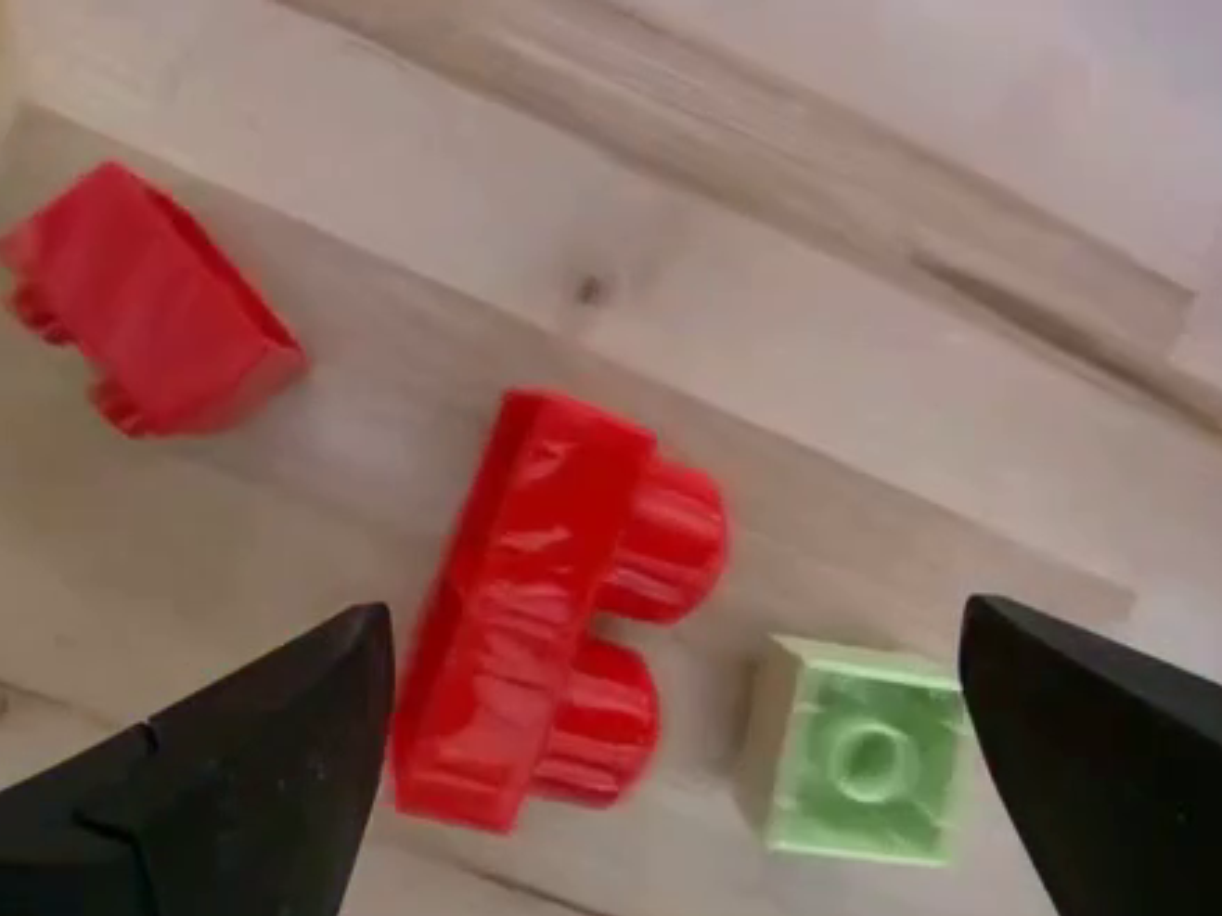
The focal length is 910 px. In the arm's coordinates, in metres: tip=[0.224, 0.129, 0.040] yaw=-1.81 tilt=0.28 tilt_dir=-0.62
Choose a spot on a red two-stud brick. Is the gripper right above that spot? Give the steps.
Red two-stud brick: at (549, 655)
Where the gripper would land: (660, 595)
Gap right in the image: about -0.018 m
Gap up in the image: about -0.006 m
Image right, in the arm's axes = (cos(yaw), sin(yaw)) = (cos(-1.81), sin(-1.81)) = (-0.237, -0.972)
Image up, in the arm's axes = (-sin(yaw), cos(yaw)) = (0.972, -0.237)
Move = gap right * image right + gap up * image up = -0.018 * (-0.237, -0.972) + (-0.006) * (0.972, -0.237) = (-0.002, 0.019) m
Target = tip + move = (0.224, 0.129) + (-0.002, 0.019) = (0.222, 0.148) m
Length of the move = sqrt((-0.002)^2 + 0.019^2) = 0.019 m
Lined up (within 0.02 m)? 0.019 < 0.02, so yes
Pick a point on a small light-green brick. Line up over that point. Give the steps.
Small light-green brick: at (867, 750)
Where the gripper would land: (660, 595)
Gap right in the image: about 0.036 m
Gap up in the image: about -0.028 m
Image right, in the arm's axes = (cos(yaw), sin(yaw)) = (cos(-1.81), sin(-1.81)) = (-0.237, -0.972)
Image up, in the arm's axes = (-sin(yaw), cos(yaw)) = (0.972, -0.237)
Move = gap right * image right + gap up * image up = 0.036 * (-0.237, -0.972) + (-0.028) * (0.972, -0.237) = (-0.036, -0.028) m
Target = tip + move = (0.224, 0.129) + (-0.036, -0.028) = (0.188, 0.101) m
Length of the move = sqrt((-0.036)^2 + (-0.028)^2) = 0.046 m
Already lined up (within 0.02 m)? 0.046 >= 0.02, so no
